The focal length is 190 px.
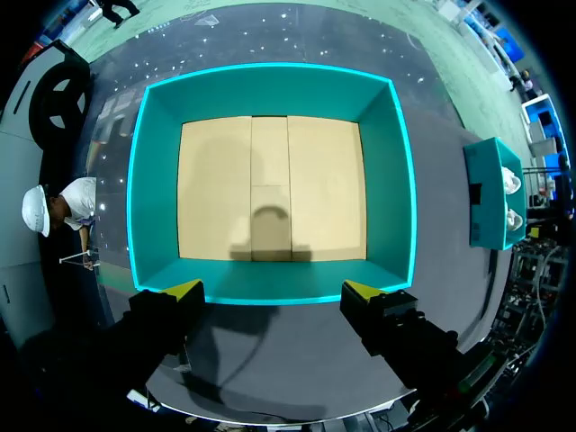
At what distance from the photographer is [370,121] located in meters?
0.279

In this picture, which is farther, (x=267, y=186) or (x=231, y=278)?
(x=267, y=186)

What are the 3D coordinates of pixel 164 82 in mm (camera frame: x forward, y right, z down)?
(188, -172, -195)

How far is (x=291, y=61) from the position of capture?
321 mm

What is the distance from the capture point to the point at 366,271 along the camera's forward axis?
26.3 cm

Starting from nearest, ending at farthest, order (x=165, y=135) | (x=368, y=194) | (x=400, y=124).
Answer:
(x=400, y=124) → (x=165, y=135) → (x=368, y=194)

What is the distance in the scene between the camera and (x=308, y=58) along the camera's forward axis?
32.2 centimetres

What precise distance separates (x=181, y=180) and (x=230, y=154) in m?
0.107

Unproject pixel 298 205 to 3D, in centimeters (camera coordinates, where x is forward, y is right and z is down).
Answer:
(32.7, 2.9, -1.7)

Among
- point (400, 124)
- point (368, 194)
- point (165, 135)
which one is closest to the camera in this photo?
point (400, 124)

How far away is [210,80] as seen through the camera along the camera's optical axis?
0.208 meters

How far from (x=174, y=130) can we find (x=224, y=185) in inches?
5.82

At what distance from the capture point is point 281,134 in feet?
1.060

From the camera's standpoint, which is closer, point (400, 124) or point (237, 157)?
point (400, 124)

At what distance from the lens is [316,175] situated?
0.327 m

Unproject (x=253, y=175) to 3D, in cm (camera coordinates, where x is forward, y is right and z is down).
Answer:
(32.3, -4.8, -6.8)

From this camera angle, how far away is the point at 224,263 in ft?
1.004

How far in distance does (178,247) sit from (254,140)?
0.796 ft

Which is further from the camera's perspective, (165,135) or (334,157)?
(334,157)

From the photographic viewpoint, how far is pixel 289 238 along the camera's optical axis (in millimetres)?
326

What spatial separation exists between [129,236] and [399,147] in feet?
1.245

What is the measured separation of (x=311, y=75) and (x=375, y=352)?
29.6 centimetres

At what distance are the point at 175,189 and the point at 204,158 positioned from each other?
0.079m
